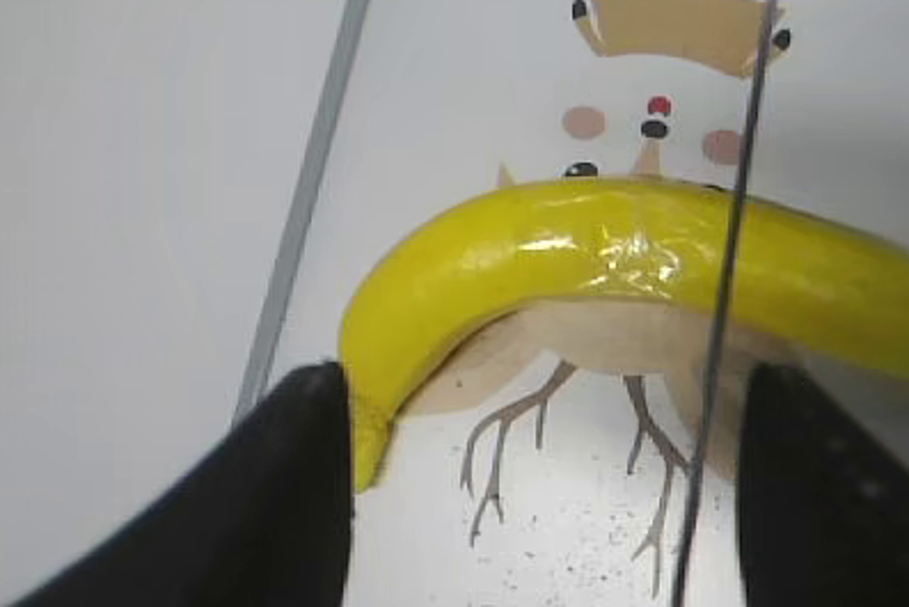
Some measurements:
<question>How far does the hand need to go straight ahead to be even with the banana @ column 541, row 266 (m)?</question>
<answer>0.170m</answer>
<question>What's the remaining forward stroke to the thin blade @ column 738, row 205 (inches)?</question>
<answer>6.9in</answer>
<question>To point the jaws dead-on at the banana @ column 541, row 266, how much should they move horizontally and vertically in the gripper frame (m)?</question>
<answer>0.001m right, then 0.063m down</answer>
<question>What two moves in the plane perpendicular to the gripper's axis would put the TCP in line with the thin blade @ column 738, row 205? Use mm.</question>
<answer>54mm right, then 48mm down</answer>
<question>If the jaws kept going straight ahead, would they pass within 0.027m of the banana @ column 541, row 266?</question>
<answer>no</answer>
